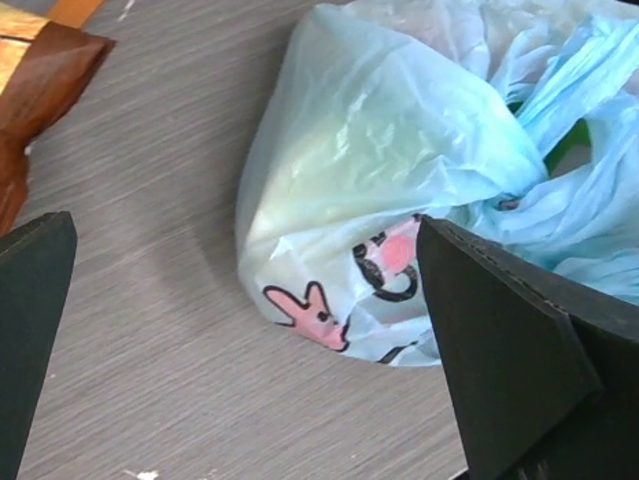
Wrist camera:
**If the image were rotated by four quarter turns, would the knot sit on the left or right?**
right

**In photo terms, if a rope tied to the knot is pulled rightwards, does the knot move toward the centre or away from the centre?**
away from the centre

